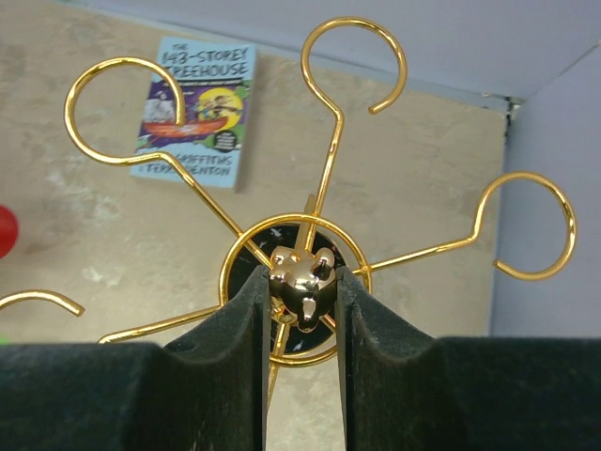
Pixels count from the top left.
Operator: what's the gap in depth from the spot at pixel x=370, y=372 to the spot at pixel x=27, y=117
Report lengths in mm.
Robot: roughly 405 mm
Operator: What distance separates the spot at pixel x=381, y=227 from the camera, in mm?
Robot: roughly 482 mm
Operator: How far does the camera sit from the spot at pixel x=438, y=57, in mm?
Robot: roughly 503 mm
